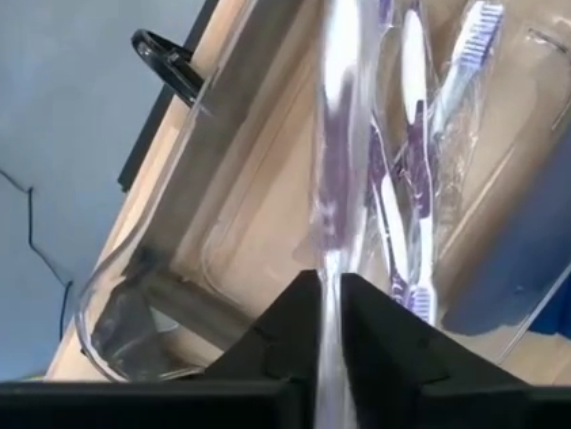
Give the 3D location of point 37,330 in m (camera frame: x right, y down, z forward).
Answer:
(-0.777, 0.363, 1.373)

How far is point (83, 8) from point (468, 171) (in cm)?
127.3

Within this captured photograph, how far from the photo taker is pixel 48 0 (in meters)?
1.216

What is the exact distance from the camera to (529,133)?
23.4 cm

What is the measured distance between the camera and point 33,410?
3.4 centimetres

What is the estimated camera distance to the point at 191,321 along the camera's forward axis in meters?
0.277

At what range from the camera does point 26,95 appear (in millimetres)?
1268

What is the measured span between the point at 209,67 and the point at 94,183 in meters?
1.135

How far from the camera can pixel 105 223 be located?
1.278 meters

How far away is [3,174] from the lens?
1.320 metres

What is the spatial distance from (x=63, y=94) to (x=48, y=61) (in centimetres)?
9.8

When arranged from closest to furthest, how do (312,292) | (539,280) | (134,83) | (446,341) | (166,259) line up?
(446,341) → (312,292) → (539,280) → (166,259) → (134,83)

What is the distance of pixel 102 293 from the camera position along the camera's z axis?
278 millimetres

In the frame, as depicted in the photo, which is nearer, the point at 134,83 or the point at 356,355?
the point at 356,355

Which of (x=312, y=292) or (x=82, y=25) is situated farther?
(x=82, y=25)

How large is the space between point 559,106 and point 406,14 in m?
0.095

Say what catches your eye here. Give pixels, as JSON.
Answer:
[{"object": "wrapped purple toothbrush", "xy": [335, 166]}]

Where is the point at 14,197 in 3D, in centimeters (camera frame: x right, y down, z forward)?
(-81.3, -5.0, 132.3)
